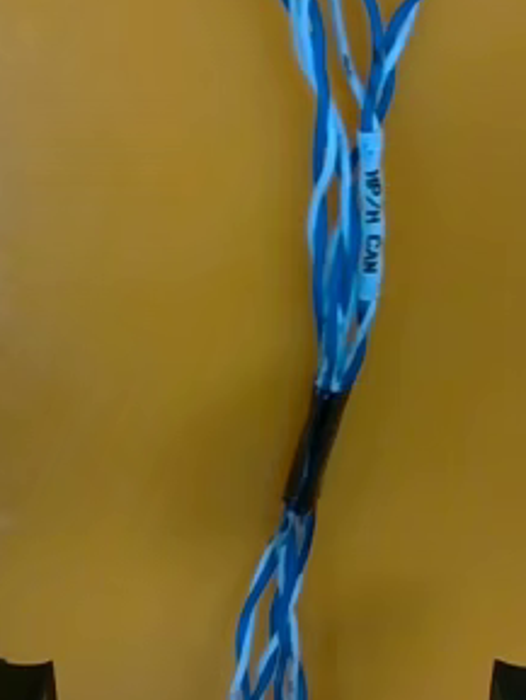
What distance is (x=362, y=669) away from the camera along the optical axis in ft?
0.482

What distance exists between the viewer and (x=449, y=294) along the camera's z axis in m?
0.120

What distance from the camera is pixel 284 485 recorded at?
0.133 meters

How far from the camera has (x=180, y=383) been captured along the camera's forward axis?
4.96 inches

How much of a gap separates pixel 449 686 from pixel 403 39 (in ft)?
0.314

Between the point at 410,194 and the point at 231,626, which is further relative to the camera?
the point at 231,626

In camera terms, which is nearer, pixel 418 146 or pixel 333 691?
pixel 418 146

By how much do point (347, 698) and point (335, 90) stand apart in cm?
9.1

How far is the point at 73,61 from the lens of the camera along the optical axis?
4.24 inches

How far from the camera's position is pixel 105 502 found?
13.4cm

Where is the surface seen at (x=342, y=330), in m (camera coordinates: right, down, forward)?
(0.010, -0.003, 0.118)

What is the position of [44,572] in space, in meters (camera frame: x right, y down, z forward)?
(-0.031, 0.031, 0.140)

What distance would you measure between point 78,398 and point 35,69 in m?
0.043

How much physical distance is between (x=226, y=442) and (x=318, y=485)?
1.3 centimetres

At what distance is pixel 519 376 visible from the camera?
0.411 ft

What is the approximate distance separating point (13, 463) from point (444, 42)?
78mm

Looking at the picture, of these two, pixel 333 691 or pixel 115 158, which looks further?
pixel 333 691

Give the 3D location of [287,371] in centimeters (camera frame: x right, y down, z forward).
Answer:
(0.3, 0.3, 12.5)

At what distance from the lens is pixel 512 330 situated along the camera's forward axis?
0.402ft

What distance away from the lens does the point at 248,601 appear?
13.9cm
